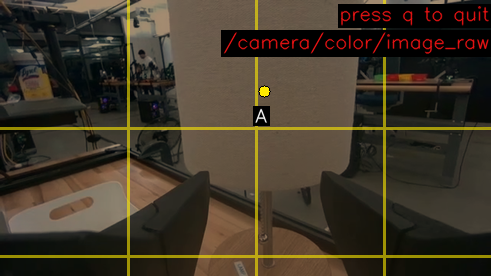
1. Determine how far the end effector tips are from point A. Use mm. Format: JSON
{"value_mm": 87}
